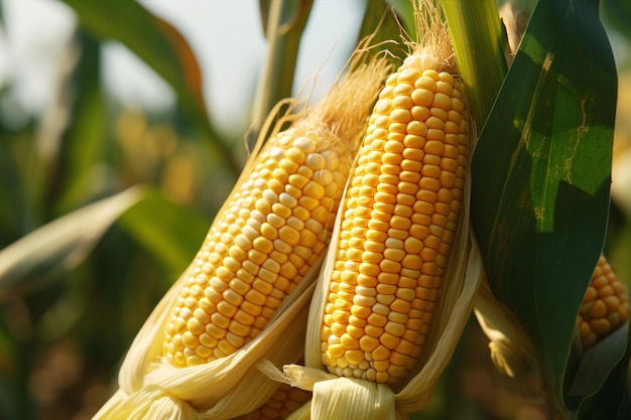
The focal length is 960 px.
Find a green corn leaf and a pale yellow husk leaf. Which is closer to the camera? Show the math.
Green corn leaf: pixel (165, 230), depth ~ 72.6 cm
Pale yellow husk leaf: pixel (504, 334), depth ~ 48.7 cm
Comparison: 48.7 < 72.6
Closer: pale yellow husk leaf
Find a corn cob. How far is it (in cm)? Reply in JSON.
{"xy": [397, 227], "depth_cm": 43.2}
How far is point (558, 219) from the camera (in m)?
0.427
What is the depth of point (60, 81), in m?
0.919
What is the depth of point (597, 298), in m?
0.479
